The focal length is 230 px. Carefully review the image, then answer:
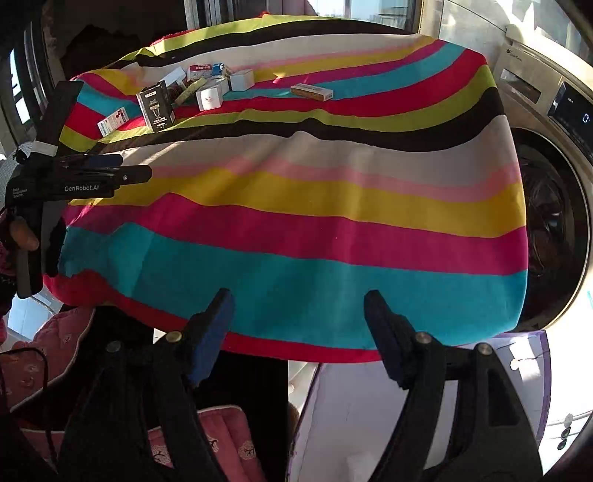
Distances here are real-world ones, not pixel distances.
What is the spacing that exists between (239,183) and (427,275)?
0.655 ft

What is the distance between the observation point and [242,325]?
0.148 m

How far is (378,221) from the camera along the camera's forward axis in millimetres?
200

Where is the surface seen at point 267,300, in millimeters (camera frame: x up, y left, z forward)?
(-48, 24, 157)

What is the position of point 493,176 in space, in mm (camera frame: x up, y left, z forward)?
(70, -235, 198)

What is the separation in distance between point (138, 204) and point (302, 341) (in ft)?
0.749

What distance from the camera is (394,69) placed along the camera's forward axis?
1.155ft

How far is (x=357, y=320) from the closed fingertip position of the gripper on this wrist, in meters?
0.051

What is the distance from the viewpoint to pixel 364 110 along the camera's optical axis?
1.108ft

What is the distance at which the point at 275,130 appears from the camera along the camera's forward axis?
293 millimetres

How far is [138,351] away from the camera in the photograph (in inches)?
2.52

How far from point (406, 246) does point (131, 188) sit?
12.77 inches

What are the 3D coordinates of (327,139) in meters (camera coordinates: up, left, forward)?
(0.122, -0.034, 0.278)

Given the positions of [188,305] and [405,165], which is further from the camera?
[405,165]

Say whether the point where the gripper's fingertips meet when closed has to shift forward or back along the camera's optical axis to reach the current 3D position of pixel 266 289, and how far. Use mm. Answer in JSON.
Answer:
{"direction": "forward", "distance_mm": 33}

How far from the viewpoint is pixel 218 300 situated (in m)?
0.097

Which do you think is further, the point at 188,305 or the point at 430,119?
the point at 430,119

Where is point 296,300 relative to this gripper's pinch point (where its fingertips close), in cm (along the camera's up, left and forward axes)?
(-1.1, 0.5, 2.8)

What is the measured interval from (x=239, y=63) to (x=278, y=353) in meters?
0.630

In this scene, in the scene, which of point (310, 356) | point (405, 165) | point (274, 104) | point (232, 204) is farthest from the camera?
point (274, 104)

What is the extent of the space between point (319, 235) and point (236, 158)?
0.471 feet

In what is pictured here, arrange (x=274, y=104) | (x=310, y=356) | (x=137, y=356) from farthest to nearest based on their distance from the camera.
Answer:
(x=274, y=104) > (x=310, y=356) > (x=137, y=356)

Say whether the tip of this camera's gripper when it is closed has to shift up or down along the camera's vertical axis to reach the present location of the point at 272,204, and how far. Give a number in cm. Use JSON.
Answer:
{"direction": "up", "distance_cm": 6.4}

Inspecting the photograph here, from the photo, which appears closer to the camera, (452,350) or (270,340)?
(452,350)

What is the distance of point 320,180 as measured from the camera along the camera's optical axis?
0.230m

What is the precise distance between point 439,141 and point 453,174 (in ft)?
0.206

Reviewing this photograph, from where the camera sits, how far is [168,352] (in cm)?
6.3
